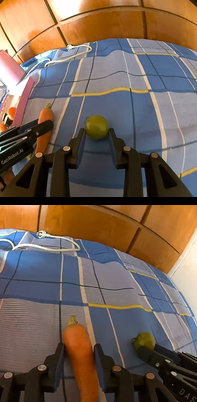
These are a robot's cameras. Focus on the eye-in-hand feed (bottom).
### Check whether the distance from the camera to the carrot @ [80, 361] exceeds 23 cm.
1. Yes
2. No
2.

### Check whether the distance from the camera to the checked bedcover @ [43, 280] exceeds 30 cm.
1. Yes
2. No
2.

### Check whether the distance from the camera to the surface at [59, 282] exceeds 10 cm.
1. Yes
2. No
1.

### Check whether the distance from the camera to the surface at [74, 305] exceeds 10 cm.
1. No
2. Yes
2.

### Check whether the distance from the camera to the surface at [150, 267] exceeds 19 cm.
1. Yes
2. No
1.

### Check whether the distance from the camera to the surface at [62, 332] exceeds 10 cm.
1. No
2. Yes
2.

